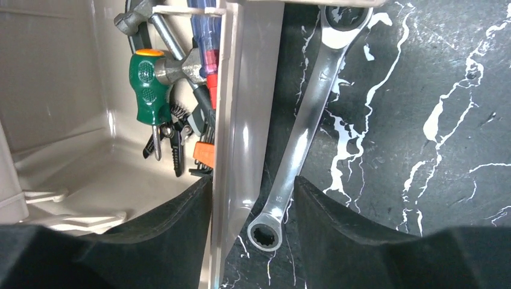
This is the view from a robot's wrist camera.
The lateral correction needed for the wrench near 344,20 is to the right.
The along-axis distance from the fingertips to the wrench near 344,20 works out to 0.093 meters.
